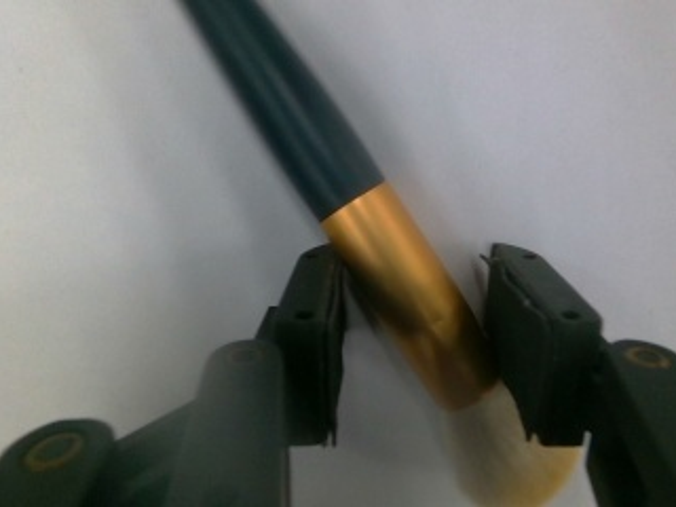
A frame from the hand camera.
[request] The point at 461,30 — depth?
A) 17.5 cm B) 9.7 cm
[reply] B
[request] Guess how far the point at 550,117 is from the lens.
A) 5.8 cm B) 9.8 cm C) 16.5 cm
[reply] B
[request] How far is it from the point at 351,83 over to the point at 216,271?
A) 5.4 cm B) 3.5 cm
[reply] A
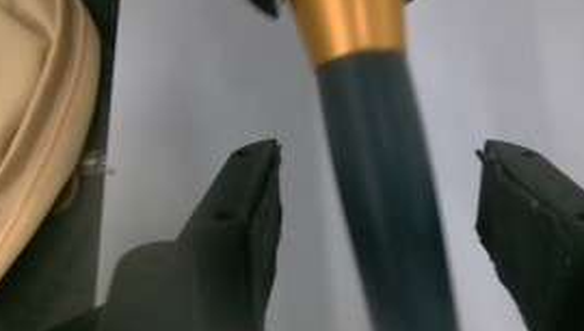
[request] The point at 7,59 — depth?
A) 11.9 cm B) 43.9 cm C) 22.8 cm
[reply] C
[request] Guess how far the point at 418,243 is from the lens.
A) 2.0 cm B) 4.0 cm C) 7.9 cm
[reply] C
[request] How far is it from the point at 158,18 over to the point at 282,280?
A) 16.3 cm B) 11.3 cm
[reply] B
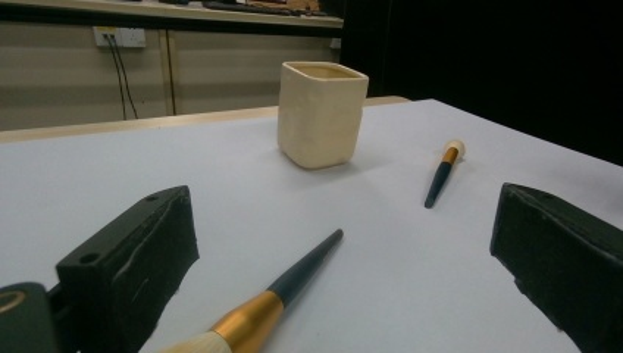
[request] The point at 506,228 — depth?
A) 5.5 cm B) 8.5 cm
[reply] B
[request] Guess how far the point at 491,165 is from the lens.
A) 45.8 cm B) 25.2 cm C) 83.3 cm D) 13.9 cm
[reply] A
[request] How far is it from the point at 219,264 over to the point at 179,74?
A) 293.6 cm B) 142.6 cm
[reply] B
